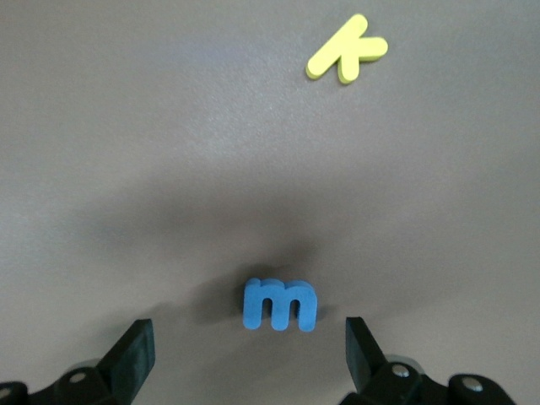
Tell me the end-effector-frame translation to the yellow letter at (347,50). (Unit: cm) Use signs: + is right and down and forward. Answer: [+4.3, -12.8, -0.8]
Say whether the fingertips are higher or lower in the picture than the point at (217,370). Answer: higher
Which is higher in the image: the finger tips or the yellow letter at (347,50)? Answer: the yellow letter at (347,50)
